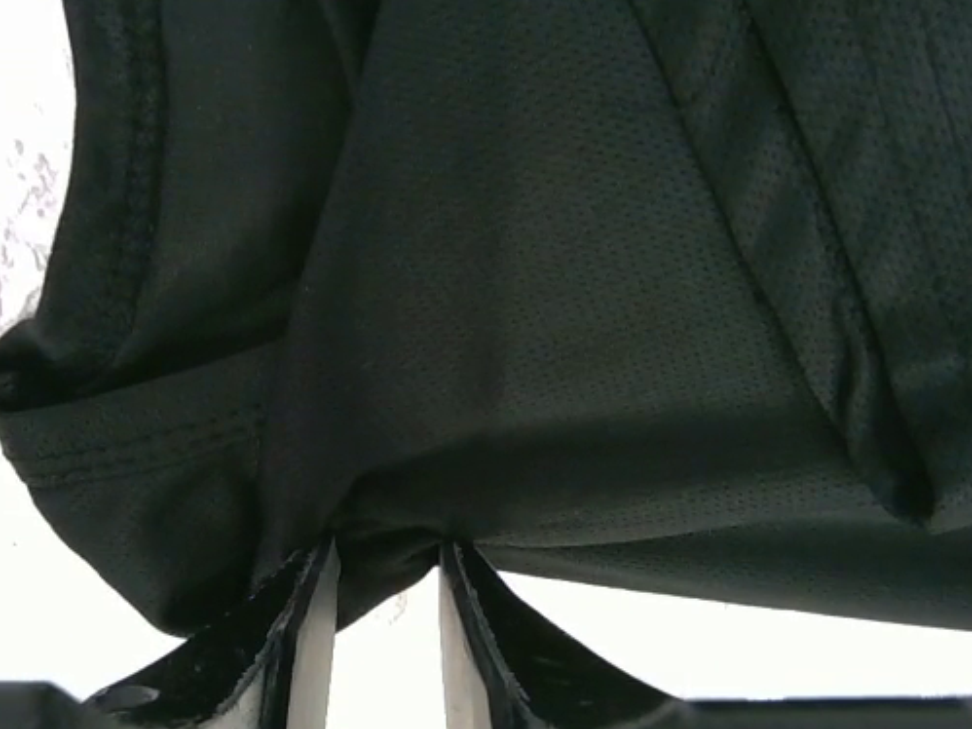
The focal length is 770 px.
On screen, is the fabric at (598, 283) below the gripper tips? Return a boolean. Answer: false
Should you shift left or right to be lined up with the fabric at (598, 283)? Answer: right
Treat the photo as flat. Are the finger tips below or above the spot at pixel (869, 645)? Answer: above
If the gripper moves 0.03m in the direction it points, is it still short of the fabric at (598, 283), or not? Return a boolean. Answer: false
